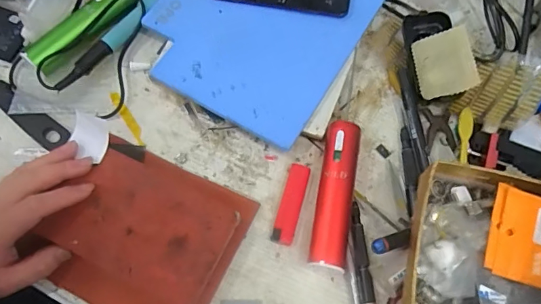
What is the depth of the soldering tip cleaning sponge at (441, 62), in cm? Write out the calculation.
Edge pixels: (437, 33), (454, 95)
Physical size ≈ 6.9 cm
Size in pixels = √((454 − 437)² + (95 − 33)²) = 64 px
Focal length ≈ 450 px
Depth = focal length × physical size ÷ size in pixels = 450 × 6.9 ÷ 64 = 48.5 cm
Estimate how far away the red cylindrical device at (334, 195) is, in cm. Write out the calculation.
Edge pixels: (344, 119), (325, 266)
Physical size ≈ 14.2 cm
Size in pixels = √((344 − 325)² + (266 − 119)²) = 148 px
Depth = focal length × physical size ÷ size in pixels = 450 × 14.2 ÷ 148 = 43.2 cm
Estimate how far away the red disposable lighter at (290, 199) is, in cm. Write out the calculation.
Edge pixels: (302, 164), (280, 244)
Physical size ≈ 8.2 cm
Size in pixels = √((302 − 280)² + (244 − 164)²) = 83 px
Depth = focal length × physical size ÷ size in pixels = 450 × 8.2 ÷ 83 = 44.5 cm
